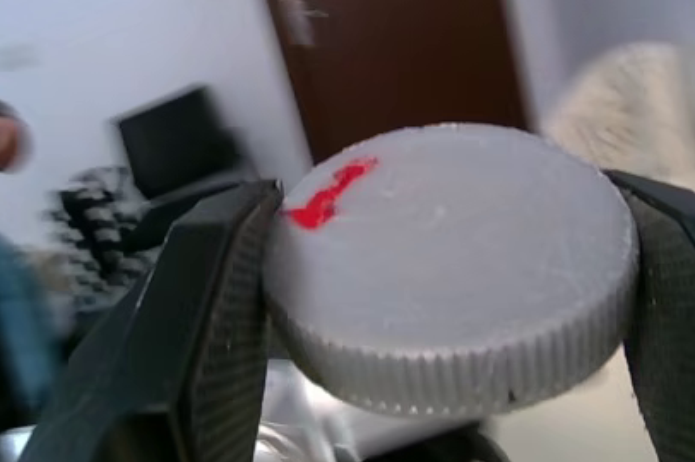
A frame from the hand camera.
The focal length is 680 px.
Looking at the picture, what's the actual width of the round grey screw lid located at 449,266? Roughly is fine.
About 5cm.
Could you estimate how far the round grey screw lid located at 449,266 is from the camera? Roughly is fine.
About 9cm.
